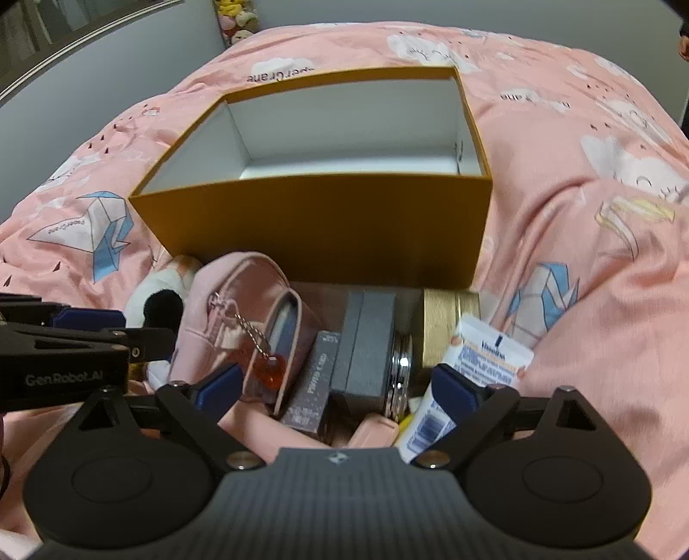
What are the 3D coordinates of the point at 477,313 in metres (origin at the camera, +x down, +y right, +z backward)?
(0.013, 0.094, -0.197)

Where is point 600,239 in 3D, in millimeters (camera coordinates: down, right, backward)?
(-34, 168, -149)

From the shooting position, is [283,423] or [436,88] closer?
[283,423]

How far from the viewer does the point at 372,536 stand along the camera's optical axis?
39 mm

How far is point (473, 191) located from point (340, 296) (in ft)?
0.447

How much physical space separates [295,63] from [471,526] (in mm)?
733

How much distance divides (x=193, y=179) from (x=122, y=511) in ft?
1.162

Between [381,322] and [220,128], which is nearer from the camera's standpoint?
[381,322]

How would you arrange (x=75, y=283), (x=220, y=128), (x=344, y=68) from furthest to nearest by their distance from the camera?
(x=344, y=68) > (x=220, y=128) > (x=75, y=283)

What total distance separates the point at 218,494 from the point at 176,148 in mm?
350

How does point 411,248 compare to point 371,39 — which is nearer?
point 411,248

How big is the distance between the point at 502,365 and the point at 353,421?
0.329ft

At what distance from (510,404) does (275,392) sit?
5.48 inches

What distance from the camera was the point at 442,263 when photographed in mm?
221

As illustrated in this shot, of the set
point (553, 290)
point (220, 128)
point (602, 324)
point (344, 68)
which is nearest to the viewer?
point (602, 324)

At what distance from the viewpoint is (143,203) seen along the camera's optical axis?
0.765 feet

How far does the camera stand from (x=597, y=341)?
126 millimetres

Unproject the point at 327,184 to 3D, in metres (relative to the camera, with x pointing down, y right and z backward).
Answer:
(-0.067, -0.004, -0.187)

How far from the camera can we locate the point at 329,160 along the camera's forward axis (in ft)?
1.214

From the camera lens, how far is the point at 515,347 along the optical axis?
17.1 centimetres

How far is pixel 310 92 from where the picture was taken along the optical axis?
1.045ft

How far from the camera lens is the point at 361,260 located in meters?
0.240

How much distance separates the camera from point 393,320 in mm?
200
